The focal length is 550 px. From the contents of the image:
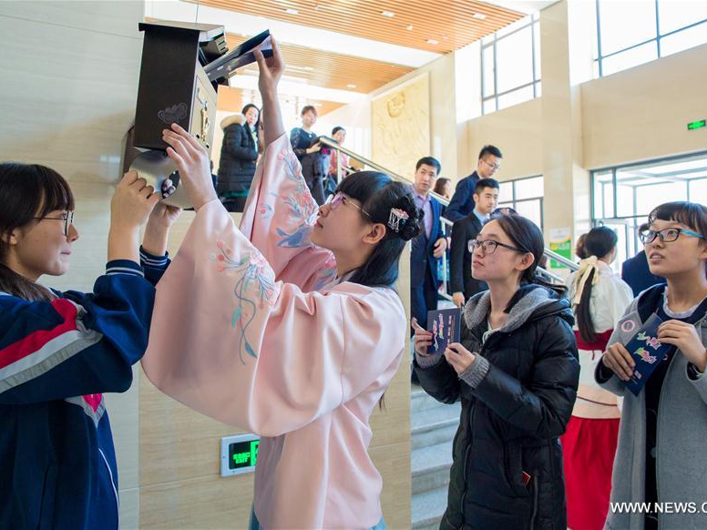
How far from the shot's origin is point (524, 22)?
12.0 m

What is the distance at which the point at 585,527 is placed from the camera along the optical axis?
10.5 ft

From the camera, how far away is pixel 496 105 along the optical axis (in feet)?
42.1

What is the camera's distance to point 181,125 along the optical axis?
3.46 feet

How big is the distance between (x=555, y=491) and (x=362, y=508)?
79cm

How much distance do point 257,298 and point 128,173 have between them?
365 mm

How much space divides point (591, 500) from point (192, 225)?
3.07m

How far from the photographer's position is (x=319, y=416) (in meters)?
1.13

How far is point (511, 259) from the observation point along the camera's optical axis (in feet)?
6.58

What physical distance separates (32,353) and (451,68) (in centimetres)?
1325

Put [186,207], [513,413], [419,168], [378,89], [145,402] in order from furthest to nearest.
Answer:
[378,89] > [419,168] > [145,402] > [513,413] > [186,207]

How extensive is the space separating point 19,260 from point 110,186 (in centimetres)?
82

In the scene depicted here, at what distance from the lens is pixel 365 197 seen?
1.37m

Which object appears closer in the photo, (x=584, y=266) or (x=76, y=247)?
(x=76, y=247)

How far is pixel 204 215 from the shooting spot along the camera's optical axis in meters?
1.06

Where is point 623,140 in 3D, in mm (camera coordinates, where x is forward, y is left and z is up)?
(9782, -4744, 2187)

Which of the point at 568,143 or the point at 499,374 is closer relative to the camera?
the point at 499,374

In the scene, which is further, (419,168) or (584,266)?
(419,168)

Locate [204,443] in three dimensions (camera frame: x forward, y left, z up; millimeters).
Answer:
(2078, 566, -676)

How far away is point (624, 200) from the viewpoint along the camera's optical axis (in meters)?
10.2

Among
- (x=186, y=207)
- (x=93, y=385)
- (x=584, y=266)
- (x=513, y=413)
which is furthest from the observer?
(x=584, y=266)

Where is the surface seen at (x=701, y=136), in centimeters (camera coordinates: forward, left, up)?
(868, -540, 200)

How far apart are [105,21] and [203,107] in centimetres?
97
